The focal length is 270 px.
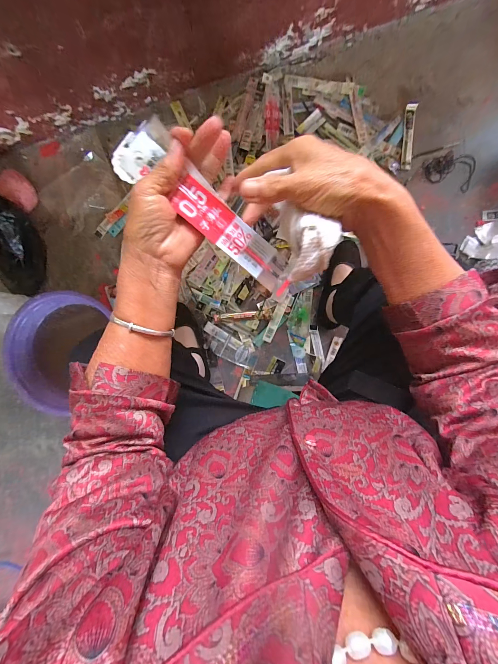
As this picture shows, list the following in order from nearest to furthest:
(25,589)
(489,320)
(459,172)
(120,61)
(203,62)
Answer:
(25,589) < (489,320) < (120,61) < (203,62) < (459,172)

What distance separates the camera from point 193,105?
716 mm

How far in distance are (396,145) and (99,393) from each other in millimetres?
883

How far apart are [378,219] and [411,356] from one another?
14.4cm

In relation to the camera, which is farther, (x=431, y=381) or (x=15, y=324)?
(x=15, y=324)

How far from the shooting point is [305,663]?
98mm

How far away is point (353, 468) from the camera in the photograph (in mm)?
202

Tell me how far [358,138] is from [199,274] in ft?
1.742

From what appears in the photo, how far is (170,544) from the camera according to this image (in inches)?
6.51

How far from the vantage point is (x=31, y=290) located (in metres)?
0.754

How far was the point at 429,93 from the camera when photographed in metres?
0.715

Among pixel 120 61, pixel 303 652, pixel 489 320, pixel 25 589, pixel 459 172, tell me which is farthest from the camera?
pixel 459 172

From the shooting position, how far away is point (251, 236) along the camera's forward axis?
267 mm

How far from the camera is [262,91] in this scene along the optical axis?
708 millimetres

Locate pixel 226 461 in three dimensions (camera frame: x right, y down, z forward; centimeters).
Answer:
(-2.0, 11.3, 23.7)

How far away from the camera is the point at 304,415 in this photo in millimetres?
274

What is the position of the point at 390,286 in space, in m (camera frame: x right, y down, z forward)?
(0.134, -0.043, 0.259)

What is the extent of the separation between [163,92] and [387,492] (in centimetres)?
92.7

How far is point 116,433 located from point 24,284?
29.13 inches

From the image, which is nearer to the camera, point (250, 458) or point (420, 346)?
point (250, 458)

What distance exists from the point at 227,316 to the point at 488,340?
55.1 cm

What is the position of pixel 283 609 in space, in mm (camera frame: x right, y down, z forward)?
(14, 115, 113)
